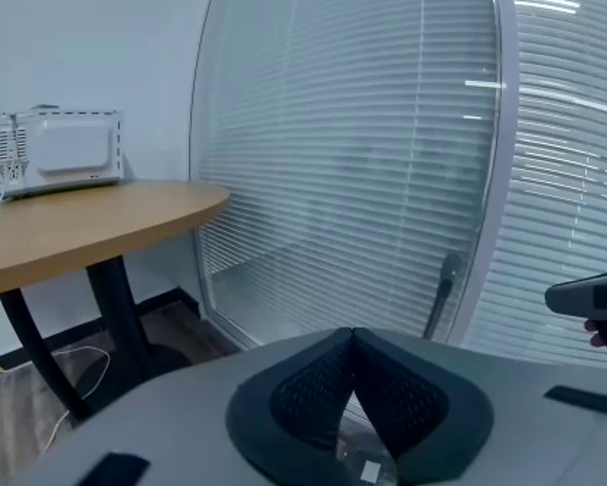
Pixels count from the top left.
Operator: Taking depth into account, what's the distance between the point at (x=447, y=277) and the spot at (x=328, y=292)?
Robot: 0.310 meters
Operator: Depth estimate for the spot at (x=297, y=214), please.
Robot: 0.573 meters
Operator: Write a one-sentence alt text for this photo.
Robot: A dark two-jawed gripper reaches out in a room with a round-edged wooden table and glass panels covered by blinds.
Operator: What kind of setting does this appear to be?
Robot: An office-like indoor room
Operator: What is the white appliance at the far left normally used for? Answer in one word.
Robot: Heating
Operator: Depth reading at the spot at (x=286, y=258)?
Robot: 0.646 meters
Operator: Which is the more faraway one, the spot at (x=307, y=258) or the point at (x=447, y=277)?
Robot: The spot at (x=307, y=258)
